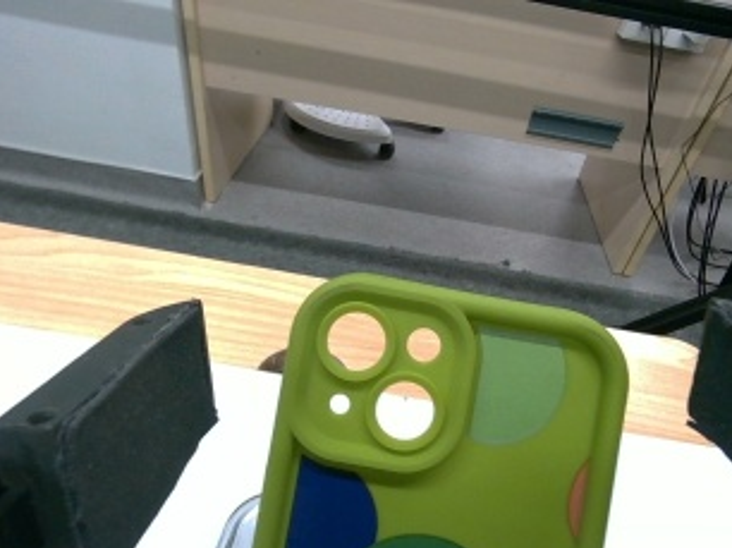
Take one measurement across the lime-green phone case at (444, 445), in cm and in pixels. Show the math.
Actual size ≈ 7.7 cm
Edge pixels: (275, 418), (613, 472)
Apparent size = sqrt((613 - 275)^2 + (472 - 418)^2) = 342 px
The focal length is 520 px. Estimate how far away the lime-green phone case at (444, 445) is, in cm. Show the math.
Depth = focal length * actual size / apparent size = 520 * 7.7 / 342 = 11.7 cm
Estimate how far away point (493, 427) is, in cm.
11.9
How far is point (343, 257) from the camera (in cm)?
136.5
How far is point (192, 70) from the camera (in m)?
1.206
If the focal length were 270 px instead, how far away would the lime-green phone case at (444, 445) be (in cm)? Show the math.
Depth = focal length * actual size / apparent size = 270 * 7.7 / 342 = 6.1 cm
